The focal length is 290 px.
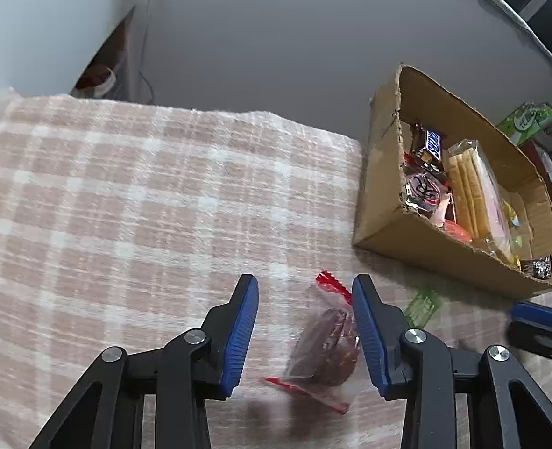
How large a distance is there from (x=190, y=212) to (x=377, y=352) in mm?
138

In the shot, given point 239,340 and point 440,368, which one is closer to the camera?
point 440,368

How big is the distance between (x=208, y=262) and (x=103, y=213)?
75 millimetres

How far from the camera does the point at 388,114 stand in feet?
0.640

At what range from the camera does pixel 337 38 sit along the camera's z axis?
52.0 centimetres

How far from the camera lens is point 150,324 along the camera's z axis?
0.472ft

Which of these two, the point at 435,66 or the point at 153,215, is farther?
the point at 435,66

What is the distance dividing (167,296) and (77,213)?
0.079 meters

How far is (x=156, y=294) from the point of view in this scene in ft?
0.497

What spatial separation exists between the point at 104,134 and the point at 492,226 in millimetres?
302

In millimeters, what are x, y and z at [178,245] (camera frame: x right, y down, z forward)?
(-59, 13, 166)

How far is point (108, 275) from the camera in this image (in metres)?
0.146

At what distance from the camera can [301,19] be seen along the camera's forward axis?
1.580 feet

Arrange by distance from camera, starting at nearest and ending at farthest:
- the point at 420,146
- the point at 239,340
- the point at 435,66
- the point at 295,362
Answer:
the point at 239,340 < the point at 295,362 < the point at 420,146 < the point at 435,66

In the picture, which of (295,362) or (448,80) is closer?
(295,362)

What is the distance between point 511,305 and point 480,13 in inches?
24.05

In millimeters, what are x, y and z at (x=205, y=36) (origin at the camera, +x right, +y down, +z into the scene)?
(-165, -404, 519)

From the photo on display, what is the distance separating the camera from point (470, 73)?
1.808 feet

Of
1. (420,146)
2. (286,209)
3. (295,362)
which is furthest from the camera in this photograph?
(420,146)

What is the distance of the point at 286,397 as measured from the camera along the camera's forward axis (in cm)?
14.9

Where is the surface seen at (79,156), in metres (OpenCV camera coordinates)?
(-0.138, -0.044, 0.162)

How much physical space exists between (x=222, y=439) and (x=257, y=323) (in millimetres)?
76

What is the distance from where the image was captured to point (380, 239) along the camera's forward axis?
0.181 m
